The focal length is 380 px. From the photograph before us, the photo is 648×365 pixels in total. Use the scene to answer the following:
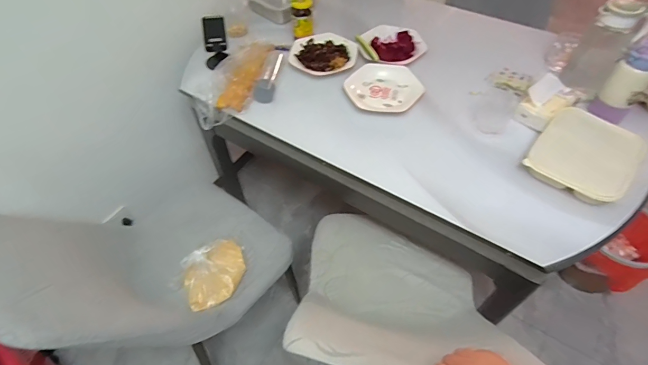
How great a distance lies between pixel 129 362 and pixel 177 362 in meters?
0.17

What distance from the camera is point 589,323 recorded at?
1.32 metres

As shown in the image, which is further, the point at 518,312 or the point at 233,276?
the point at 518,312

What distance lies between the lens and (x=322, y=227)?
1.10m

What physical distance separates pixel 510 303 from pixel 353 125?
55.0 cm

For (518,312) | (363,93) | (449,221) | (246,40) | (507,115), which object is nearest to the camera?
(449,221)

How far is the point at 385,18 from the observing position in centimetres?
133.5

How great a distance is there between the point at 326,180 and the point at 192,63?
0.56m

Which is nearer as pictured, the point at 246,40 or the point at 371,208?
the point at 371,208

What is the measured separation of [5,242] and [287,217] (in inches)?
41.18

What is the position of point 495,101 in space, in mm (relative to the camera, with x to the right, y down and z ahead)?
(425, -201, 929)

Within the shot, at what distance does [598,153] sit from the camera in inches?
33.06

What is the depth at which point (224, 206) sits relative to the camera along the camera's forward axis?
1190 mm

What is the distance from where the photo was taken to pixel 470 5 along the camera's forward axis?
1612 mm

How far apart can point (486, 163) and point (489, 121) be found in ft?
0.37

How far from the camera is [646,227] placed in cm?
123.3

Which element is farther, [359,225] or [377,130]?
[359,225]

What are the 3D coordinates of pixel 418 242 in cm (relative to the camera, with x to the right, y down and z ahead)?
(25.1, 15.9, 99.7)

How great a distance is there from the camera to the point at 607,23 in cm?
81.8

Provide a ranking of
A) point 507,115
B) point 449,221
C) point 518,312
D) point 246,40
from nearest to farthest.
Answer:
1. point 449,221
2. point 507,115
3. point 246,40
4. point 518,312

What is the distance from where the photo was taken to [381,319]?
89.4 centimetres

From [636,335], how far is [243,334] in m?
1.35

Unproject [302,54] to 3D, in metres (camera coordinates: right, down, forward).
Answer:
(-0.065, -0.389, 1.138)
